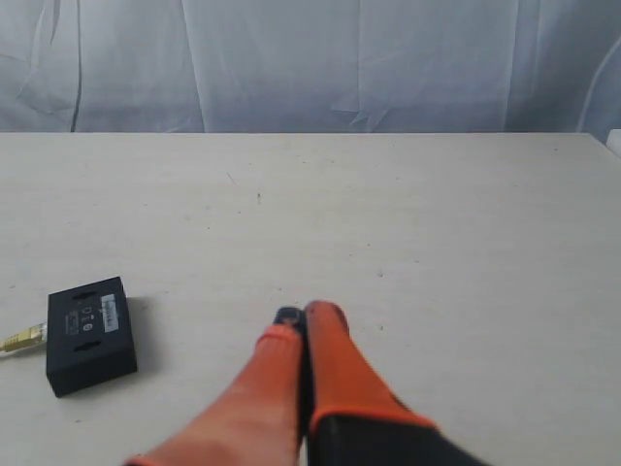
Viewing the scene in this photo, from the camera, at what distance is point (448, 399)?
30.8 centimetres

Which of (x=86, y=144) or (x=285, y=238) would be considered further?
(x=86, y=144)

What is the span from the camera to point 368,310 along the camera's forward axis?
375mm

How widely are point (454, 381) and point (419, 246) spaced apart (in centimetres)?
15.1

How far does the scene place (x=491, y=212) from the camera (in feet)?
1.622

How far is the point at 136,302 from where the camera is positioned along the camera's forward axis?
386 mm

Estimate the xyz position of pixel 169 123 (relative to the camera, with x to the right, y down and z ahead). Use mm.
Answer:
(-222, -144, 761)

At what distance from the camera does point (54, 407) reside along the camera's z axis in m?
0.307

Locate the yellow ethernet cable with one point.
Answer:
(21, 338)

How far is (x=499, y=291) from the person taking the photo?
1.285 feet

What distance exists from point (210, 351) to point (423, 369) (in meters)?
0.149

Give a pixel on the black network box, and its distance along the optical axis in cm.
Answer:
[92,333], 32.4 cm

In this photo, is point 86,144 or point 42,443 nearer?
point 42,443

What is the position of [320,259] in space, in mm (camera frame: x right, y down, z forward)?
(10, 41, 428)

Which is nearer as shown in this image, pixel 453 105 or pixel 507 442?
pixel 507 442

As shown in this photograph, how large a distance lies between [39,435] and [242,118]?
1.784 ft

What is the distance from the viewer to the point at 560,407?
30.2 centimetres

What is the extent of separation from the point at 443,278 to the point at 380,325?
81mm

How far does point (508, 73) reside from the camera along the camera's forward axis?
27.47 inches
